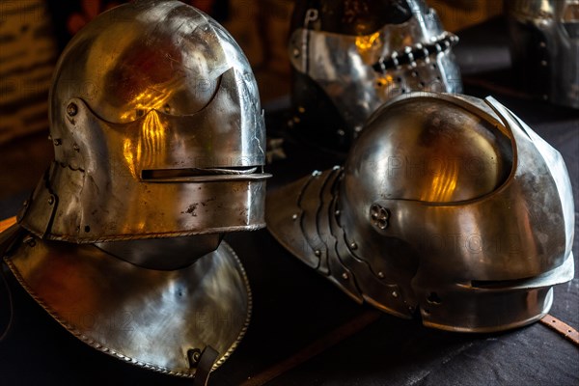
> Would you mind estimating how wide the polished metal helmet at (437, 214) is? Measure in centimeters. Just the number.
28
